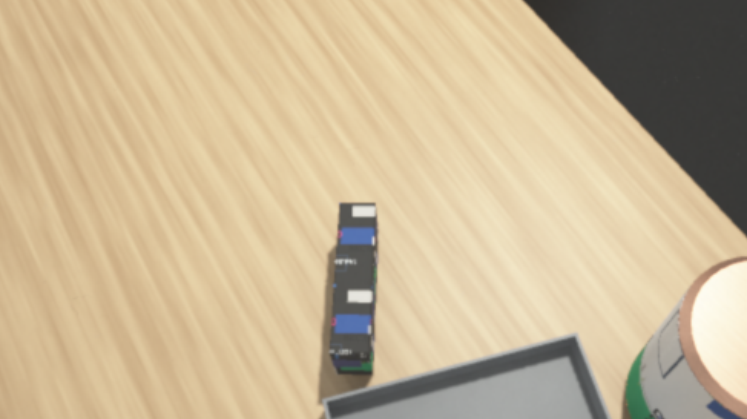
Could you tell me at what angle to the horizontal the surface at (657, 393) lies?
About 90°
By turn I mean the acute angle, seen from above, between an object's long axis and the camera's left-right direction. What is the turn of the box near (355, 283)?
About 88°
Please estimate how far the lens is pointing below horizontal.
About 62°
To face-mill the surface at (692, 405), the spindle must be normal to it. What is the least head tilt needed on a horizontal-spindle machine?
About 0°
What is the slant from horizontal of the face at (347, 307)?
About 0°
